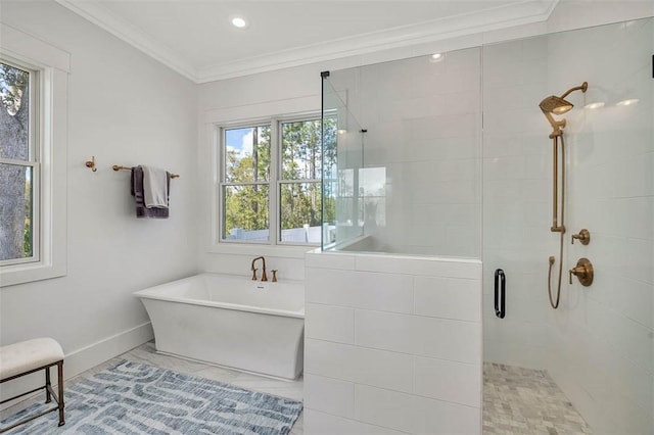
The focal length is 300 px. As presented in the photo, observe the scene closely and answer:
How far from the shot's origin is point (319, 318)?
5.06ft

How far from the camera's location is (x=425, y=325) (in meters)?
1.35

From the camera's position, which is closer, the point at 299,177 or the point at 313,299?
the point at 313,299

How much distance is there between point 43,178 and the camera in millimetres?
2029

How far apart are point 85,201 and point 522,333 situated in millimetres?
3426

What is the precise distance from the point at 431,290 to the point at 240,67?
2.89 m

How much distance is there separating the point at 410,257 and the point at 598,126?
4.02 feet

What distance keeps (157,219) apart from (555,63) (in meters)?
3.31

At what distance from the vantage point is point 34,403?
1.84m

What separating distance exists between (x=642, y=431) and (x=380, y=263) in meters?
1.27

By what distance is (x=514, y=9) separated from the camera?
2.27 metres

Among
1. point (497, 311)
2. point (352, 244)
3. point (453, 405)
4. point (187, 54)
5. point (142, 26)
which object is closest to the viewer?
point (453, 405)

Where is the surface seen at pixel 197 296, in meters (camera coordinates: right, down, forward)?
(-1.25, 0.77, 2.91)

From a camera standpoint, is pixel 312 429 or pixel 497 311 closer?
pixel 312 429

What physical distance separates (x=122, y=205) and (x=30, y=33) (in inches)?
49.4

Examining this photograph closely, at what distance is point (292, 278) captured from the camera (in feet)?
9.70

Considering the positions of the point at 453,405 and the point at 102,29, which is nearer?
the point at 453,405

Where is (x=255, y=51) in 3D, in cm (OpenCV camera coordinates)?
(-68, -159, 287)

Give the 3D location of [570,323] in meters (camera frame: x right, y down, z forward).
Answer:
(1.55, 0.67, 1.90)

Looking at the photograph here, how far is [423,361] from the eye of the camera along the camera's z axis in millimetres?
1355

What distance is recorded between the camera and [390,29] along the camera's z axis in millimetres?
2545

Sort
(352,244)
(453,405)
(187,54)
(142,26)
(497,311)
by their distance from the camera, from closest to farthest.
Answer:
(453,405)
(352,244)
(497,311)
(142,26)
(187,54)

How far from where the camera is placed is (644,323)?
127cm
